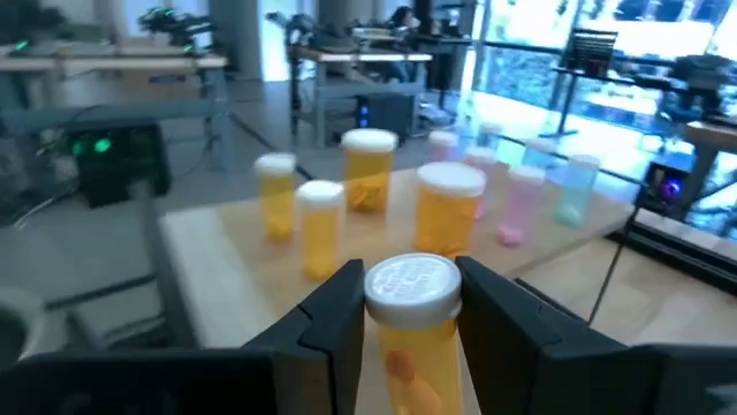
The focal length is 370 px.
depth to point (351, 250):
28.0 centimeters
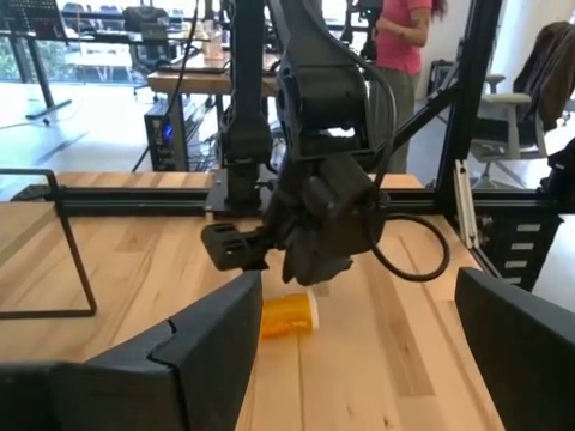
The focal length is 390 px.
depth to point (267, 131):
61.8 centimeters
